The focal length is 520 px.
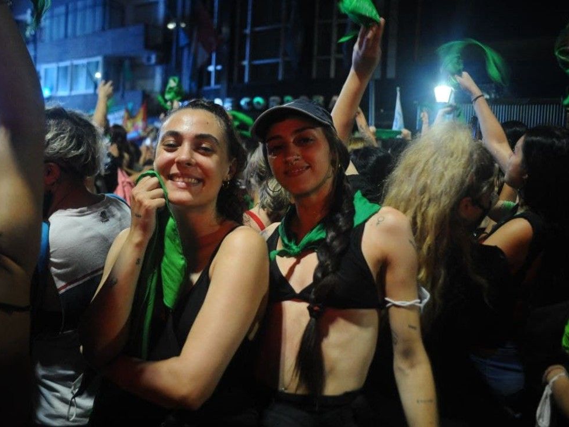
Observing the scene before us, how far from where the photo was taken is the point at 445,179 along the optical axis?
8.75 ft

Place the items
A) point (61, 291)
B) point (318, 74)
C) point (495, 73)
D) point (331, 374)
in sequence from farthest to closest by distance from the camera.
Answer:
point (318, 74) > point (495, 73) > point (61, 291) > point (331, 374)

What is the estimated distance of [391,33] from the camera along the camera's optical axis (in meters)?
15.6

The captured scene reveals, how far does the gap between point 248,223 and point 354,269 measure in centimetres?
132

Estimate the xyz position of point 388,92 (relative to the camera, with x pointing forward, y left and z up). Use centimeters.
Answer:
(1568, -311, 364)

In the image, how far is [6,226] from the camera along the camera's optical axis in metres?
1.40

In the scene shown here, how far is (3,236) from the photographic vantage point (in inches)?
55.2

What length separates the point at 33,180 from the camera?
1.48 metres

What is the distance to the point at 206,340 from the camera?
1.76 meters

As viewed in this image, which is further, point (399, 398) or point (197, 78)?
point (197, 78)

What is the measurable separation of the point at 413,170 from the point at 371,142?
2343mm

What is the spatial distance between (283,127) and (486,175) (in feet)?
3.88

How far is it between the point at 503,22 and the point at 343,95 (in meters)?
11.0

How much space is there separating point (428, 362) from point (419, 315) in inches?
7.5

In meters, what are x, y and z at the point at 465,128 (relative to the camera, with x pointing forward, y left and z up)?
(2.93, -1.02, 0.48)

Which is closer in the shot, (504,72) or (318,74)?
(504,72)

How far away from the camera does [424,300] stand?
7.21 feet

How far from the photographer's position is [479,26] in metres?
12.5

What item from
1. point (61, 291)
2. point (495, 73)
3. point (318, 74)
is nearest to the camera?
point (61, 291)

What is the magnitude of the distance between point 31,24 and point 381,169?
2.75 meters

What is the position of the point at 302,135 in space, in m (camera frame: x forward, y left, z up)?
(2.32, -0.08, 0.35)

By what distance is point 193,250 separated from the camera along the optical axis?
2164mm

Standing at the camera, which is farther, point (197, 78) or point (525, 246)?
point (197, 78)
